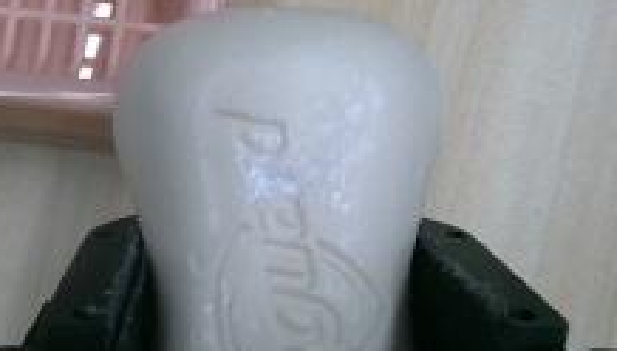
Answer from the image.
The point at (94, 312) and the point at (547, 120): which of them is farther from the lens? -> The point at (547, 120).
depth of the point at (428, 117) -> Close to 84 millimeters.
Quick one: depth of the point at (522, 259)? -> Roughly 165 millimeters from the viewpoint.
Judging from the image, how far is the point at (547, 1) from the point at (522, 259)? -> roughly 69 millimeters
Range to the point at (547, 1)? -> 178 millimeters.
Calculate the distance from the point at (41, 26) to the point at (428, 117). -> 104 millimeters or so.
